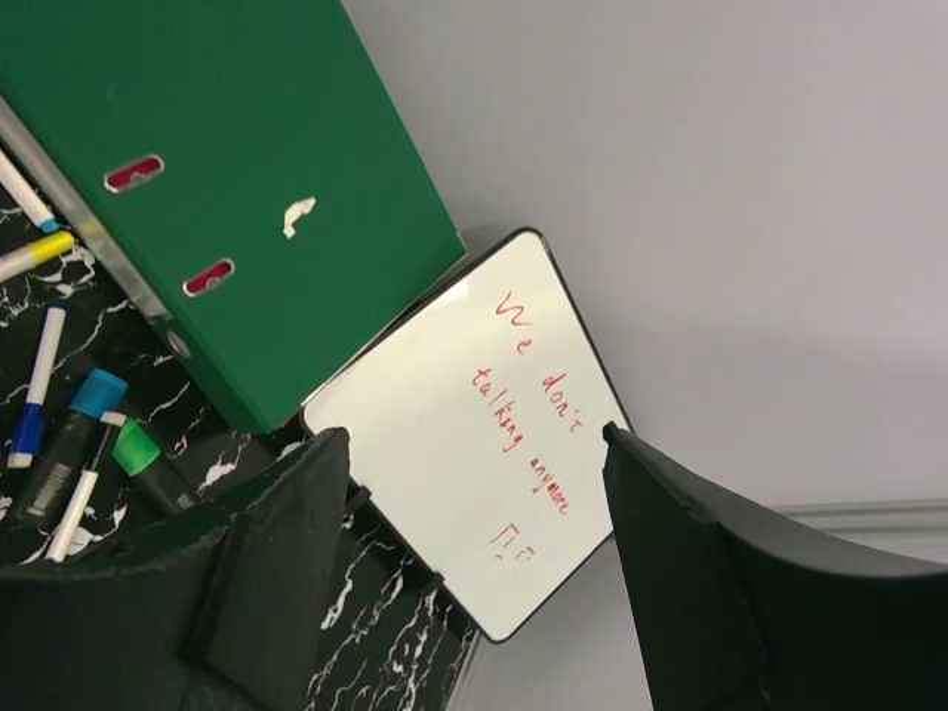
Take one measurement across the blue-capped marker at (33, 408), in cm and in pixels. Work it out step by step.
True size ≈ 11.1 cm
Edges: (20, 467), (58, 303)
Size in pixels = √((58 - 20)² + (467 - 303)²) = 168 px
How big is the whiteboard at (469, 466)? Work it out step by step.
True size ≈ 29.1 cm
Edges: (396, 529), (597, 357)
Size in pixels = √((597 - 396)² + (529 - 357)²) = 265 px
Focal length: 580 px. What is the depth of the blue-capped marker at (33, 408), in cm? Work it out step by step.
Depth = focal length × true size / size in pixels = 580 × 11.1 / 168 = 38.3 cm
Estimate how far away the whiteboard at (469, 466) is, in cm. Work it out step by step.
Depth = focal length × true size / size in pixels = 580 × 29.1 / 265 = 63.7 cm
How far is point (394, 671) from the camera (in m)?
0.592
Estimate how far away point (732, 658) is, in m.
0.073
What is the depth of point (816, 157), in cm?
48.3
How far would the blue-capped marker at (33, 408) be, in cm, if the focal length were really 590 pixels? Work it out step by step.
Depth = focal length × true size / size in pixels = 590 × 11.1 / 168 = 39.0 cm
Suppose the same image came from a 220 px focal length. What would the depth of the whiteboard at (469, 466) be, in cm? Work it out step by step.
Depth = focal length × true size / size in pixels = 220 × 29.1 / 265 = 24.2 cm
